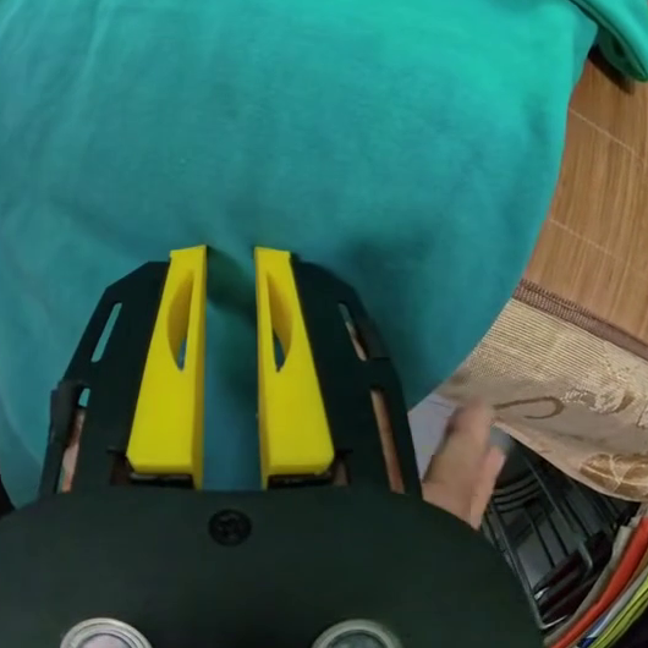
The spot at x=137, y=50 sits 0.166 m from the camera.
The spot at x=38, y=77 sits 0.162 m from the camera.
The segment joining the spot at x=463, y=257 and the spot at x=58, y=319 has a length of 0.311 m.
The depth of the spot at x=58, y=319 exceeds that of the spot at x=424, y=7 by 0.053 m.
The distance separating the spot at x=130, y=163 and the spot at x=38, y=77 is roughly 0.138 m.
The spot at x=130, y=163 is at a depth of 0.190 m.
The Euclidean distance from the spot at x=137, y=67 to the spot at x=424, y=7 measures 0.214 m.
